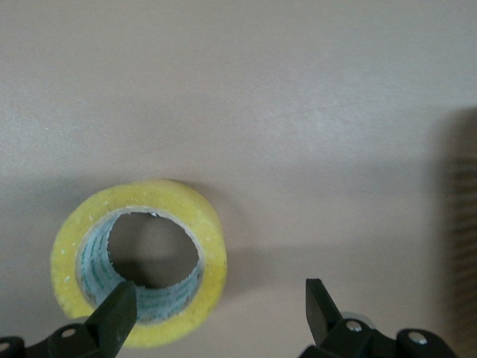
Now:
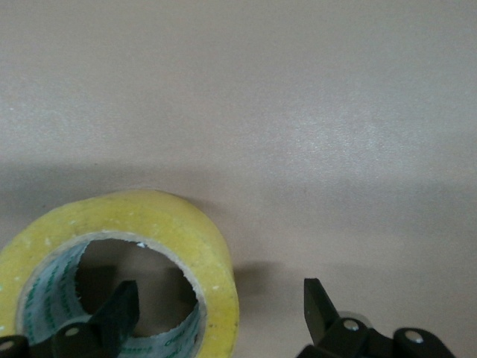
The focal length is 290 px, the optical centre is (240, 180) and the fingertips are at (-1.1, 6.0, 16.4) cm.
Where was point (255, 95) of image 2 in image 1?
[226, 99]
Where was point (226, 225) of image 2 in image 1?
[215, 199]
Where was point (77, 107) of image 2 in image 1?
[94, 122]
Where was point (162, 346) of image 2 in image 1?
[177, 291]
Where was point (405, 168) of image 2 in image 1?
[348, 143]
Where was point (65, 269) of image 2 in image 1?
[100, 241]
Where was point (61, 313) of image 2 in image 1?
[101, 272]
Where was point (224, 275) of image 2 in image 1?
[213, 229]
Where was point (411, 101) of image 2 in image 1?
[347, 90]
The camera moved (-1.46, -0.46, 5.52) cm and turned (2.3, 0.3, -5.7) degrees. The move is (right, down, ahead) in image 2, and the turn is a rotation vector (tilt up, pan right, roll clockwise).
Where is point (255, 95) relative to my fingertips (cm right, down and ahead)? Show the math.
In image 1: (226, 99)
Lens distortion: small
With the camera's turn undone = (226, 99) rotated by (-2.3, -0.3, 5.7) degrees = (232, 110)
Shift in x = 232 − 255 = -23 px
Pixels from centre = 232 − 240 = -8 px
Depth = (focal length × move right − pixels from centre × move ahead) ÷ shift = (290 × (-1.46) − (-8) × 5.52) ÷ (-23) = (-423.4 − (-44.16)) ÷ (-23) = -379.24 ÷ (-23) = 16.5 cm
Right of the camera = (x − centre x) × depth ÷ focal length = (255 − 240) × 16.5 ÷ 290 = 0.9 cm
Down from the camera = (y − centre y) × depth ÷ focal length = (95 − 180) × 16.5 ÷ 290 = -4.8 cm
Offset = (right, down, depth) − fingertips = (0.9, -4.8, 16.5) − (-1.1, 6.0, 16.4) = (2.0, -10.8, 0.1) cm
Between the fingers? no
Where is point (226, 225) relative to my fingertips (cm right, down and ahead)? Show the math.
In image 1: (215, 199)
Lens distortion: small
With the camera's turn undone = (215, 199) rotated by (-2.3, -0.3, 5.7) degrees = (211, 208)
Shift in y = 208 − 225 = -17 px
Pixels from centre = 208 − 180 = 28 px
Depth = (focal length × move down − pixels from centre × move ahead) ÷ shift = (290 × (-0.46) − 28 × 5.52) ÷ (-17) = (-133.4 − 154.56) ÷ (-17) = -287.96 ÷ (-17) = 16.9 cm
Right of the camera = (x − centre x) × depth ÷ focal length = (226 − 240) × 16.9 ÷ 290 = -0.8 cm
Down from the camera = (y − centre y) × depth ÷ focal length = (225 − 180) × 16.9 ÷ 290 = 2.6 cm
Offset = (right, down, depth) − fingertips = (-0.8, 2.6, 16.9) − (-1.1, 6.0, 16.4) = (0.3, -3.4, 0.5) cm
Between the fingers? no
